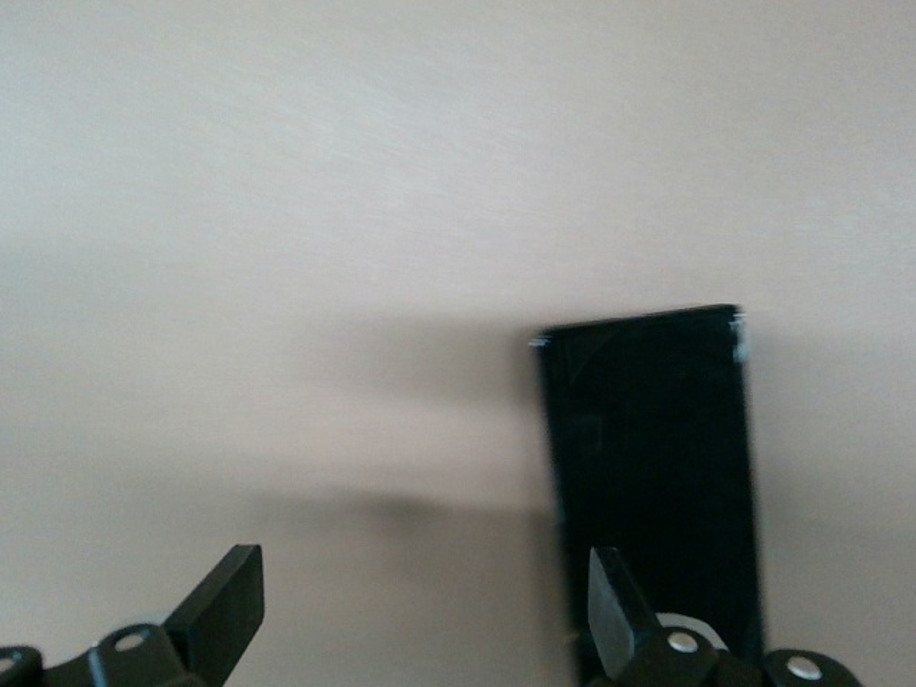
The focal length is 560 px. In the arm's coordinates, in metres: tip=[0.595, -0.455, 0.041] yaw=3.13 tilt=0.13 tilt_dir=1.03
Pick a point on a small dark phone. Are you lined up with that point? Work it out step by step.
Small dark phone: at (644, 392)
Spot straight below the gripper: (443, 488)
Gap right in the image ≈ 0.069 m
Gap up in the image ≈ 0.043 m
Image right, in the arm's axes = (cos(yaw), sin(yaw)) = (cos(3.13), sin(3.13)) = (-1.000, 0.012)
Image up, in the arm's axes = (-sin(yaw), cos(yaw)) = (-0.012, -1.000)
Move = gap right × image right + gap up × image up = 0.069 × (-1.000, 0.012) + 0.043 × (-0.012, -1.000) = (-0.070, -0.042) m
Goal = tip + move = (0.595, -0.455) + (-0.070, -0.042) = (0.525, -0.497) m
Distance to move = √((-0.070)² + (-0.042)²) = 0.082 m
Lined up (within 0.02 m)? 0.082 ≥ 0.02, so no
